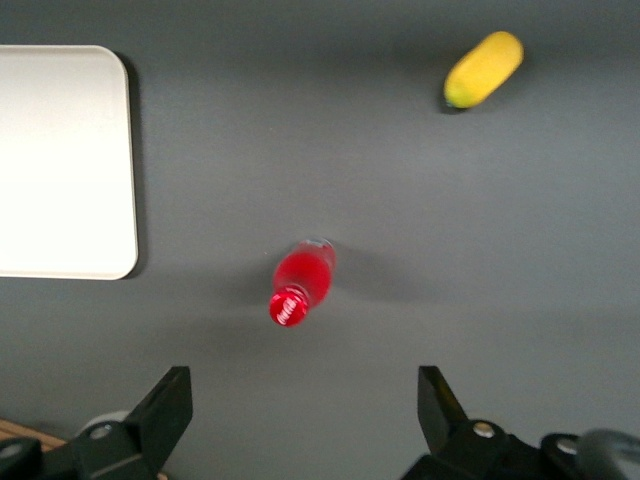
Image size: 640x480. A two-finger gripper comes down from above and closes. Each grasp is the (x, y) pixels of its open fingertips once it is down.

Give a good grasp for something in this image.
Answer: [[267, 271], [323, 312]]

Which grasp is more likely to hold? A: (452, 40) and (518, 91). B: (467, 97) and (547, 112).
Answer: A

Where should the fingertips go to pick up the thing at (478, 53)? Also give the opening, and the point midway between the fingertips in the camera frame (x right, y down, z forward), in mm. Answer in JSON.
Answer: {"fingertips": [[456, 52], [498, 97]], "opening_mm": 64, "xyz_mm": [160, -173, 399]}

